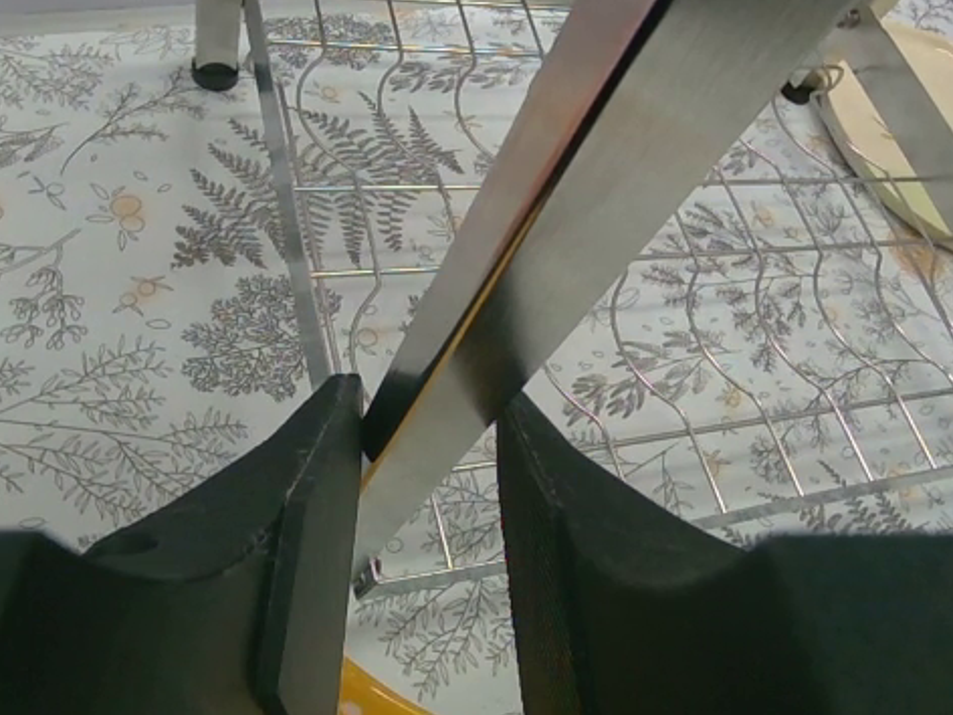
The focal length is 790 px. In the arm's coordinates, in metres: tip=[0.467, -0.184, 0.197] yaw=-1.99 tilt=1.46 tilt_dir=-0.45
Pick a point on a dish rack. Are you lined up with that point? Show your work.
Dish rack: at (786, 364)
Going straight down, the gripper lands at: (292, 602)
Gap right in the image ≈ 0.242 m
Gap up in the image ≈ 0.132 m
Image right, in the arm's axes = (cos(yaw), sin(yaw)) = (cos(-1.99), sin(-1.99)) = (-0.407, -0.913)
Image up, in the arm's axes = (-sin(yaw), cos(yaw)) = (0.913, -0.407)
Move = gap right × image right + gap up × image up = 0.242 × (-0.407, -0.913) + 0.132 × (0.913, -0.407) = (0.022, -0.275) m
New position = tip + move = (0.467, -0.184) + (0.022, -0.275) = (0.489, -0.459) m
Distance to move = √(0.022² + (-0.275)²) = 0.276 m
Lined up (within 0.02 m)? 0.276 ≥ 0.02, so no
